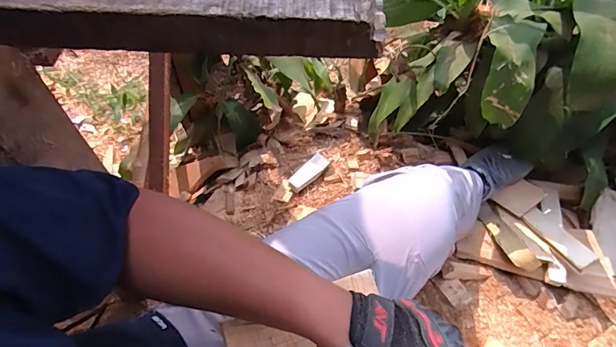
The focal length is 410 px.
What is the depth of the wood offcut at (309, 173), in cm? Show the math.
Opposite edges: (291, 188), (326, 158)
Physical span ≈ 11.2 cm
Apparent span = √((326 − 291)² + (188 − 158)²) = 46 px
Distance = focal length × physical span / apparent span = 410 × 11.2 / 46 = 99.8 cm
